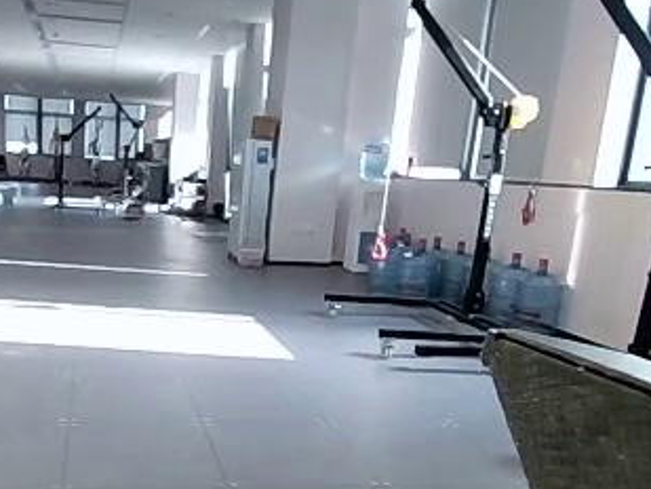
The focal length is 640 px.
how about the spot at pixel (x=597, y=357), is it farther than 14 cm from the camera
(Y/N)
N
What's the depth to the spot at pixel (x=605, y=386)? Give it in cm. Reply in plain English.
Estimated at 7.7 cm.
What's the distance between the spot at pixel (x=527, y=353) and the spot at pixel (x=597, y=357)? Give it in cm. Reply in plain English.
About 0.9 cm, straight-line.
Where along the depth axis is the spot at pixel (x=527, y=353), counting from the camera? Give it in cm. Reply in plain English.
9.1 cm from the camera.
How far away does the spot at pixel (x=609, y=477) sit from the point where this was shot? Give it in cm. Reply in plain English.
7.6 cm.
Give the 3D distance separating the spot at pixel (x=609, y=477) and the spot at pixel (x=605, y=386). Give it in cm. Reply in plain English.
Approximately 1.0 cm.
